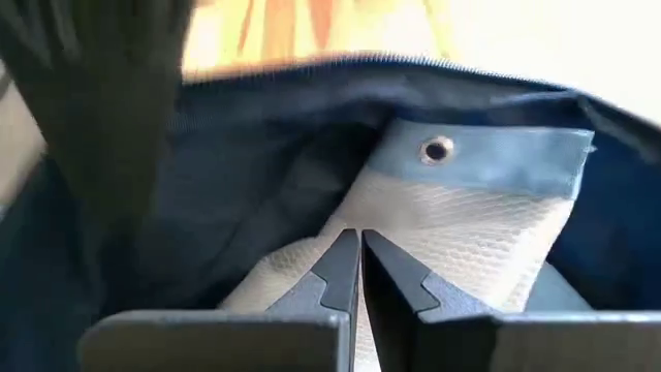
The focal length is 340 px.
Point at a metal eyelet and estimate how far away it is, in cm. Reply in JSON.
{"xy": [437, 149], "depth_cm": 12.8}
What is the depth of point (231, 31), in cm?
34.6
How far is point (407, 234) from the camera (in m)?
0.123
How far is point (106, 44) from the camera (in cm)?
8.5
